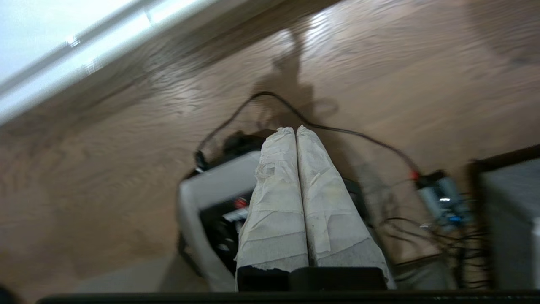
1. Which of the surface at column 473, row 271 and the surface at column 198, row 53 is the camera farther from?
The surface at column 473, row 271, I'd say.
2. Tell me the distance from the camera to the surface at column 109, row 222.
The camera is 113.5 cm from the surface at column 109, row 222.
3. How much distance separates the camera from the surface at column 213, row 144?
Somewhere near 93.6 cm.
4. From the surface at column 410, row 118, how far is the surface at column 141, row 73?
85.2 cm
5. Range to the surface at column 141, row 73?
The camera is 85.9 cm from the surface at column 141, row 73.
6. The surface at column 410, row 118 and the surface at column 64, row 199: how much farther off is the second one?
27.5 cm farther.
